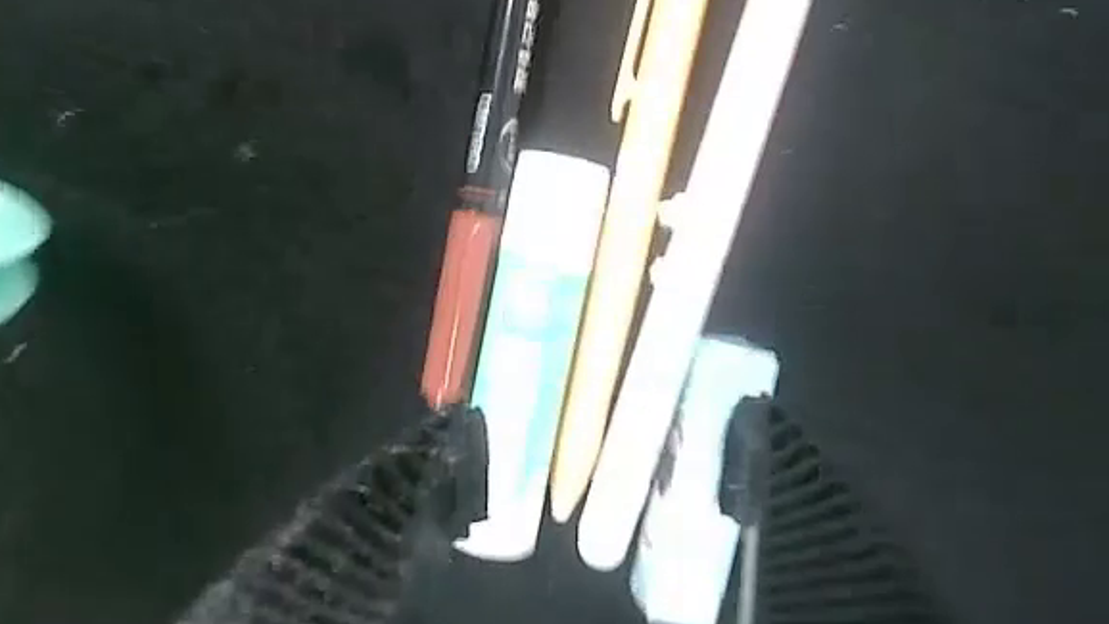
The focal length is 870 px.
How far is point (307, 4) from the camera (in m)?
0.194
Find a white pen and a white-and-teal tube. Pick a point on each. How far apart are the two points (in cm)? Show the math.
White pen: pixel (720, 191), depth ~ 18.9 cm
White-and-teal tube: pixel (530, 329), depth ~ 18.3 cm
Offset in the image plane ~ 5.1 cm
Depth offset = 18.9 - 18.3 = 0.6 cm
Straight-line distance = sqrt(offset in the image plane**2 + depth offset**2) = sqrt(5.1**2 + 0.6**2) = 5.1 cm
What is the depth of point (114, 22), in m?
0.193
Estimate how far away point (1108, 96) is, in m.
0.200
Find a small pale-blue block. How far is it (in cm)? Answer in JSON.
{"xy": [699, 482], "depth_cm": 19.2}
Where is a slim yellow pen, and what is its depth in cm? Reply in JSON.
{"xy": [643, 154], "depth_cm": 18.9}
